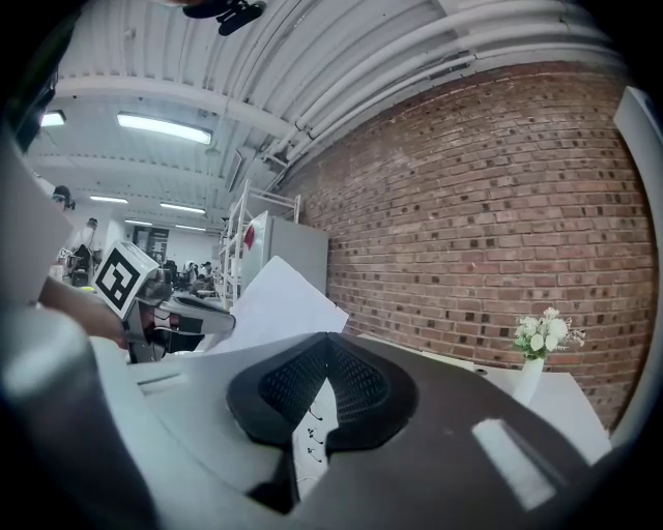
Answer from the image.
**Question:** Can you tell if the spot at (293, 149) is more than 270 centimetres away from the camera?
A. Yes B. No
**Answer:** B

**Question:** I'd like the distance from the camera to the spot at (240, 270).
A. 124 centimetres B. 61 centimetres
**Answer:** A

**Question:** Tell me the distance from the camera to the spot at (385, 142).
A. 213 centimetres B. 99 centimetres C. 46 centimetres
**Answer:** B

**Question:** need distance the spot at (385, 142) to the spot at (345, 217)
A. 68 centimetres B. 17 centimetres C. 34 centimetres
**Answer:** A

